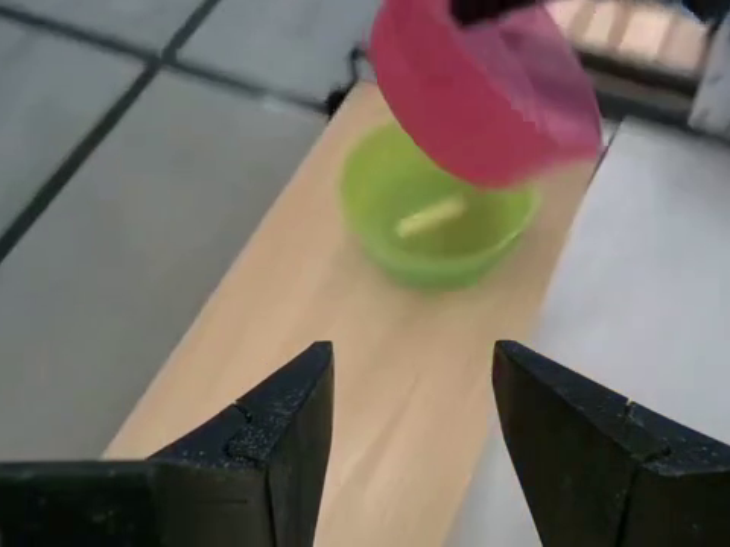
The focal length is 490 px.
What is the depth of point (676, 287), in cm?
46.5
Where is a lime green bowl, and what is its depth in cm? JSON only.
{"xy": [434, 228], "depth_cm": 33.5}
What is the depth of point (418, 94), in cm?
22.1
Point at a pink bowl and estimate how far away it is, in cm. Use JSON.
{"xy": [478, 84], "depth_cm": 20.7}
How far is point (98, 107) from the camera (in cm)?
182.1
